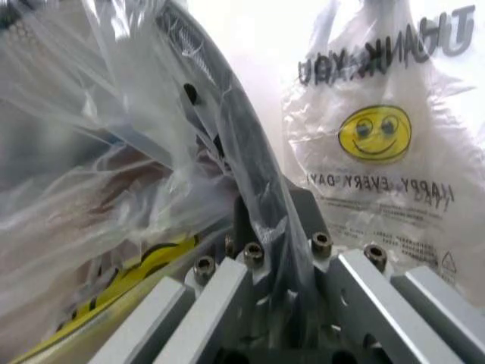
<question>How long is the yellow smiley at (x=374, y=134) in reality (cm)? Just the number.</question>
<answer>10.2</answer>
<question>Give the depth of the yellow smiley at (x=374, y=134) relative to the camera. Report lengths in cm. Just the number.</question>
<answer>36.9</answer>
